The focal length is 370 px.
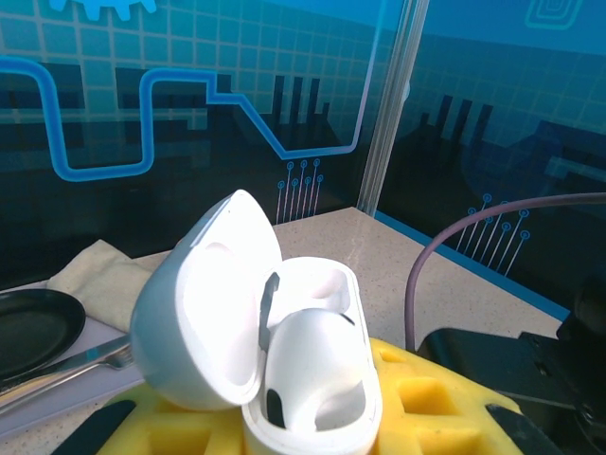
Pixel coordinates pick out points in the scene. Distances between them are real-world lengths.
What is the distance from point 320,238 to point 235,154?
9.51 inches

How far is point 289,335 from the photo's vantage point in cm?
6.4

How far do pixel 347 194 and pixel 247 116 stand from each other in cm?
36.2

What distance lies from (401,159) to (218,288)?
2.836ft

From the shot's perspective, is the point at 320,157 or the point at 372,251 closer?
the point at 372,251

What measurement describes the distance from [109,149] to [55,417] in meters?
0.34

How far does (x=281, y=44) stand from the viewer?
0.62 m

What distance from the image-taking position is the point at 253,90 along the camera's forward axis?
62.5 cm

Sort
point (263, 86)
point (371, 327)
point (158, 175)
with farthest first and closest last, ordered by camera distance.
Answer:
point (263, 86)
point (158, 175)
point (371, 327)

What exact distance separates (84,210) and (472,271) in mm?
721

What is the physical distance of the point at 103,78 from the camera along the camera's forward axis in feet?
1.55

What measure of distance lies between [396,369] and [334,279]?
0.95 inches

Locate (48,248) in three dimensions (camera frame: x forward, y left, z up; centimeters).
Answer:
(51.7, 36.0, -3.1)

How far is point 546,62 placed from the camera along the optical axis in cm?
62.1

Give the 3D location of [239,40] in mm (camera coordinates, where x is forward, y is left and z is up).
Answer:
(572, 100, 291)

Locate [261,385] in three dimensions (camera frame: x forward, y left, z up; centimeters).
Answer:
(6.1, 0.7, -2.6)

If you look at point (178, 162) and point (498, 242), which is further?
point (498, 242)

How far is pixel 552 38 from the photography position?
60.9 cm

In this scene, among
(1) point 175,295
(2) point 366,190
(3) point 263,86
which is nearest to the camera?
(1) point 175,295

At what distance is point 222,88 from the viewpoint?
587mm

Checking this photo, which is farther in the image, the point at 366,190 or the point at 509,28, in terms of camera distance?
the point at 366,190

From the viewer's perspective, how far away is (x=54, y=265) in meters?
0.53

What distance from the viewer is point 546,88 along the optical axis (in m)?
0.63
